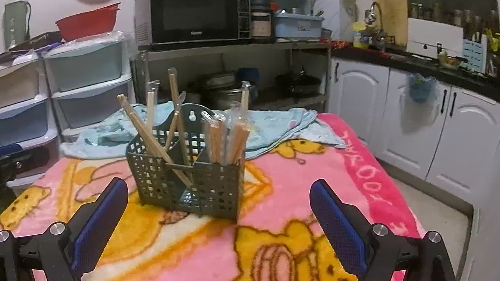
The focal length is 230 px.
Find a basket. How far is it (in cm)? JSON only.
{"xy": [215, 193], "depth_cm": 31.3}
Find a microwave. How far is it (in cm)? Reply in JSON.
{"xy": [174, 14], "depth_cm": 80.7}
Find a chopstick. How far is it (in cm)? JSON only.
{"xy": [154, 149], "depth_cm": 30.8}
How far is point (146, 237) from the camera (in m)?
0.293
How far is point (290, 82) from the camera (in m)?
1.397
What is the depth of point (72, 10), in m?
0.866
